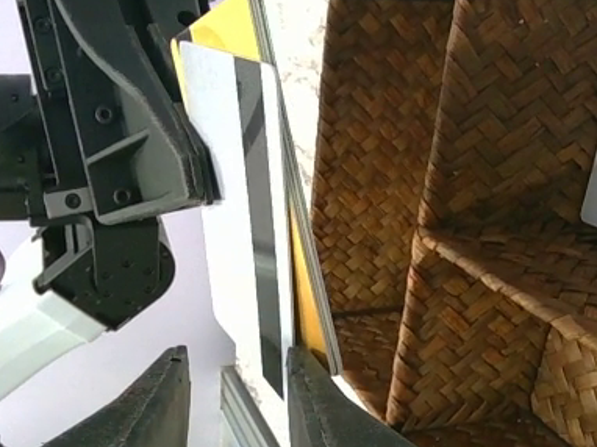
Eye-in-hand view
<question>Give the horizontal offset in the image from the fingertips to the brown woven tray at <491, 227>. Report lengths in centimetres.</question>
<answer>Right 9.9 cm</answer>
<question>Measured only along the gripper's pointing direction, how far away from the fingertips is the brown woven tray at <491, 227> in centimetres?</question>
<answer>Around 9.2 cm</answer>
